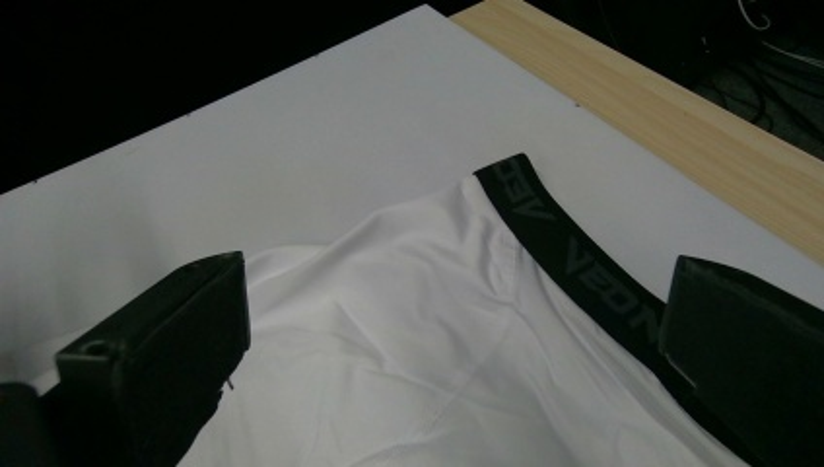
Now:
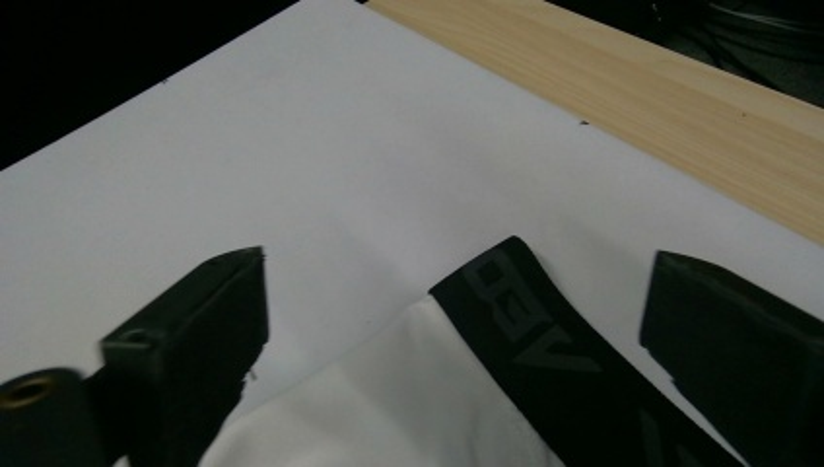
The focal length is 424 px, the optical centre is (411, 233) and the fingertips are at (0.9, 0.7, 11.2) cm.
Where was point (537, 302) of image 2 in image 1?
[529, 187]
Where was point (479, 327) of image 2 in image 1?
[496, 193]
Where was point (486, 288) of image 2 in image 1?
[503, 175]
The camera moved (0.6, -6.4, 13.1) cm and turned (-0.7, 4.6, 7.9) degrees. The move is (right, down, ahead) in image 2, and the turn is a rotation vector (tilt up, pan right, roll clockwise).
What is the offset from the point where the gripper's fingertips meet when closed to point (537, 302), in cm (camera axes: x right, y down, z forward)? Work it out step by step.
In image 1: (529, 187)
Lens distortion: small
With the camera's turn undone = (529, 187) rotated by (0.7, -4.6, -7.9) degrees = (486, 169)
Parallax in y = 169 − 302 = -133 px
Pixels from centre = 169 − 233 = -64 px
Depth = (focal length × move down − pixels from centre × move ahead) ÷ parallax = (424 × (-6.4) − (-64) × 13.1) ÷ (-133) = (-2713.6 − (-838.4)) ÷ (-133) = -1875.2 ÷ (-133) = 14.1 cm
Right of the camera = (x − centre x) × depth ÷ focal length = (537 − 411) × 14.1 ÷ 424 = 4.2 cm
Down from the camera = (y − centre y) × depth ÷ focal length = (302 − 233) × 14.1 ÷ 424 = 2.3 cm
From the fingertips = (right, down, depth) − fingertips = (4.2, 2.3, 14.1) − (0.9, 0.7, 11.2) = (3.3, 1.6, 2.9) cm
Is that point where the fingertips would close? no
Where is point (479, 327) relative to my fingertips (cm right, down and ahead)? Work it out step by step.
In image 1: (496, 193)
Lens distortion: small
With the camera's turn undone = (496, 193) rotated by (0.7, -4.6, -7.9) degrees = (455, 179)
Parallax in y = 179 − 327 = -148 px
Pixels from centre = 179 − 233 = -54 px
Depth = (focal length × move down − pixels from centre × move ahead) ÷ parallax = (424 × (-6.4) − (-54) × 13.1) ÷ (-148) = (-2713.6 − (-707.4)) ÷ (-148) = -2006.2 ÷ (-148) = 13.6 cm
Right of the camera = (x − centre x) × depth ÷ focal length = (479 − 411) × 13.6 ÷ 424 = 2.2 cm
Down from the camera = (y − centre y) × depth ÷ focal length = (327 − 233) × 13.6 ÷ 424 = 3.0 cm
From the fingertips = (right, down, depth) − fingertips = (2.2, 3.0, 13.6) − (0.9, 0.7, 11.2) = (1.3, 2.3, 2.4) cm
Is that point where the fingertips would close? no
